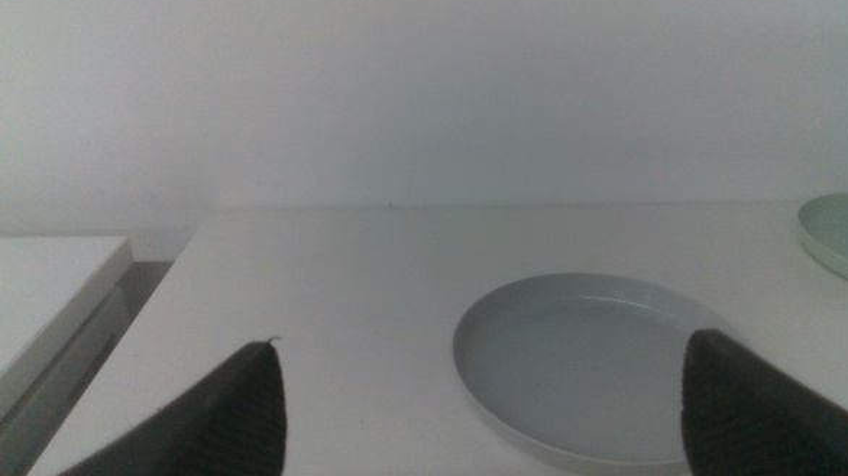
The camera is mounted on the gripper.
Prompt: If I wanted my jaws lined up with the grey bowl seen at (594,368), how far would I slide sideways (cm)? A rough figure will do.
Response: right by 8

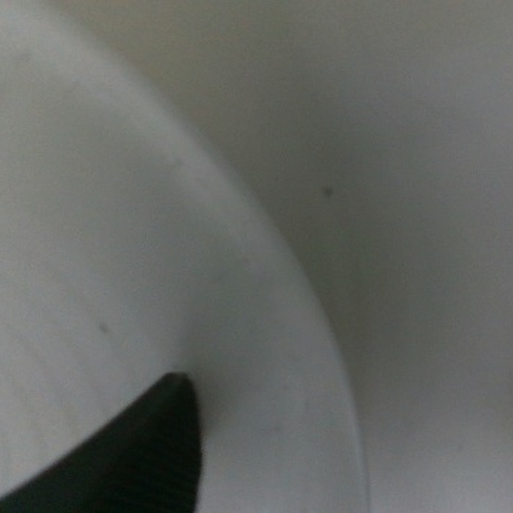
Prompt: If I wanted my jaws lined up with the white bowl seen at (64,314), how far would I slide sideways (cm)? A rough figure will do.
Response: left by 6

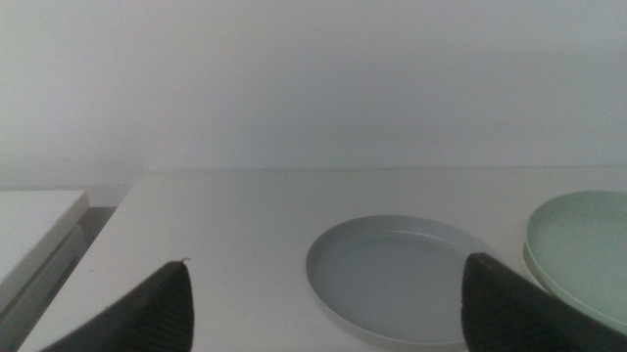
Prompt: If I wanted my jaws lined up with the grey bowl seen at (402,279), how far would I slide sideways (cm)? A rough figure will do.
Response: right by 8

